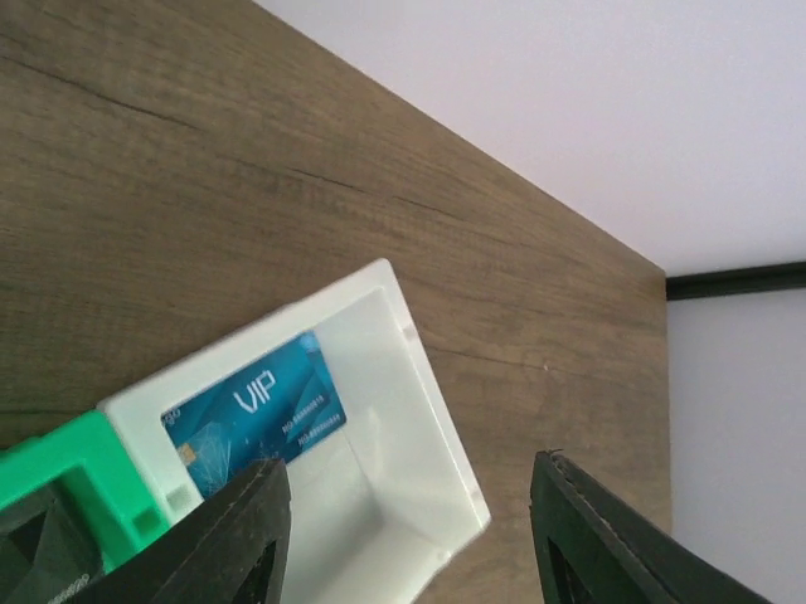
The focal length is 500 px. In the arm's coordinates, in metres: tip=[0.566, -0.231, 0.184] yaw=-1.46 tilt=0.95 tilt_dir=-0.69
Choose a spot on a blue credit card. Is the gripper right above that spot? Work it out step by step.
Blue credit card: at (278, 405)
Spot straight below the gripper: (142, 436)
Offset right in the image ≈ 0.055 m
Offset up in the image ≈ 0.011 m
Image right, in the arm's axes = (cos(yaw), sin(yaw)) = (cos(-1.46), sin(-1.46)) = (0.111, -0.994)
Image up, in the arm's axes = (-sin(yaw), cos(yaw)) = (0.994, 0.111)
Move = offset right × image right + offset up × image up = 0.055 × (0.111, -0.994) + 0.011 × (0.994, 0.111) = (0.017, -0.053) m
New position = tip + move = (0.566, -0.231) + (0.017, -0.053) = (0.583, -0.284) m
Length of the move = √(0.017² + (-0.053)²) = 0.056 m
Lined up (within 0.02 m)? 0.056 ≥ 0.02, so no
